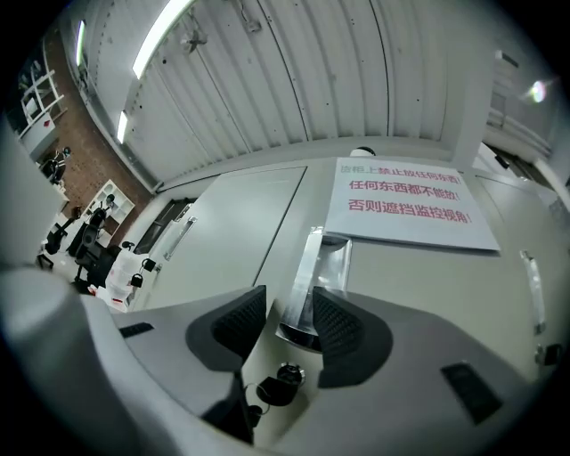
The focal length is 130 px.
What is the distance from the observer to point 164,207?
281.4 cm

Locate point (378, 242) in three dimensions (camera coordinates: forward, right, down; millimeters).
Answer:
(119, 90, 19)

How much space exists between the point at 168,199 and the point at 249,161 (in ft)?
10.423

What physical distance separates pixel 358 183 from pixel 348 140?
118.4 cm

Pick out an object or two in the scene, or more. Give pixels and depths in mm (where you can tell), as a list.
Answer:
- key (278,389)
- metal handle (322,268): 122 mm
- printed notice (405,206): 129 mm

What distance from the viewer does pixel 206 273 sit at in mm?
161

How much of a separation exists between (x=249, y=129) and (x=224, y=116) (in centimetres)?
35.4

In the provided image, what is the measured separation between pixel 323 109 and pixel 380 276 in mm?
1354

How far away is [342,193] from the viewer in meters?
0.172

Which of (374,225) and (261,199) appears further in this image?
(261,199)

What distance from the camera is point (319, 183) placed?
7.95 inches

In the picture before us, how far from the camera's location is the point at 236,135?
1419 mm

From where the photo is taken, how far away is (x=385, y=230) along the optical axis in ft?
0.399

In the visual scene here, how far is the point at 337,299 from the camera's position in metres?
0.079

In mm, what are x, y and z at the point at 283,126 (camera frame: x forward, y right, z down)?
(1180, -38, -985)

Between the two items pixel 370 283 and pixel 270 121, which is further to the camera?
pixel 270 121

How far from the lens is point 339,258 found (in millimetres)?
123

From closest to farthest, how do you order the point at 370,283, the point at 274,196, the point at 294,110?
the point at 370,283 < the point at 274,196 < the point at 294,110
